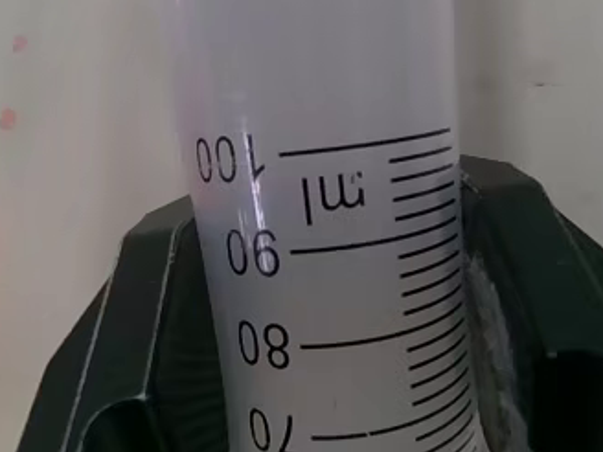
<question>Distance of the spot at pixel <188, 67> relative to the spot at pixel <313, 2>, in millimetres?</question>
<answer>15</answer>
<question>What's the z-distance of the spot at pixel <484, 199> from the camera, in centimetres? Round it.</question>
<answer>8</answer>
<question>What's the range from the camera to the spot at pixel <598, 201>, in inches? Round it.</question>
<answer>4</answer>
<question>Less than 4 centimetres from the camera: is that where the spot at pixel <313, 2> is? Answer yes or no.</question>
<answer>no</answer>
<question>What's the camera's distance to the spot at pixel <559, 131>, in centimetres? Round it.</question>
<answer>11</answer>
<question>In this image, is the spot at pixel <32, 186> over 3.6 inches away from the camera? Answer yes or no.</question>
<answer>yes</answer>
